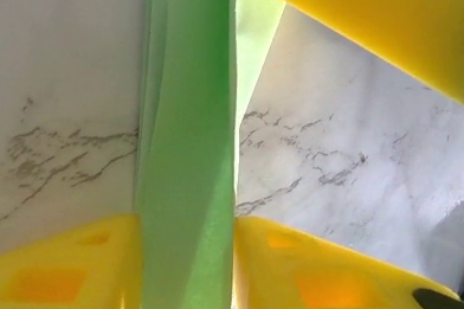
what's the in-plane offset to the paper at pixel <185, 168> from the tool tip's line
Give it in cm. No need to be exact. 0 left / 1 up
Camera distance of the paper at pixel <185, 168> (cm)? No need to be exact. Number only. 10
